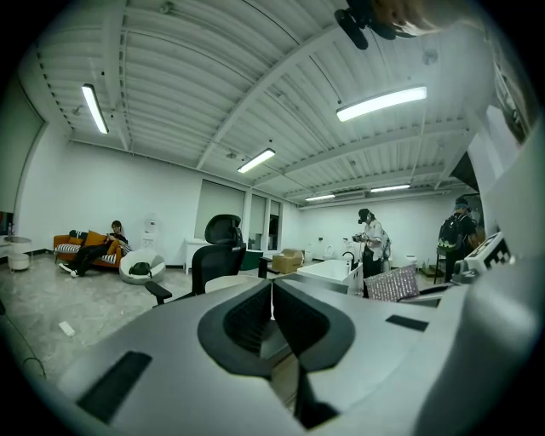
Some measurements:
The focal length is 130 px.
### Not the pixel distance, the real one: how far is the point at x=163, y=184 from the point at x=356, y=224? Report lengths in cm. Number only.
637.6

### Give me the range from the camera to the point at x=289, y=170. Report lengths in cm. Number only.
323.0

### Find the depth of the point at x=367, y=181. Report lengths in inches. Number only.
125.0

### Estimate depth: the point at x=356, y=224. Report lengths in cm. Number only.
443.8

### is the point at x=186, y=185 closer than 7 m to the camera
yes

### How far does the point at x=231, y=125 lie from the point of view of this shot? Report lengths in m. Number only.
1.746

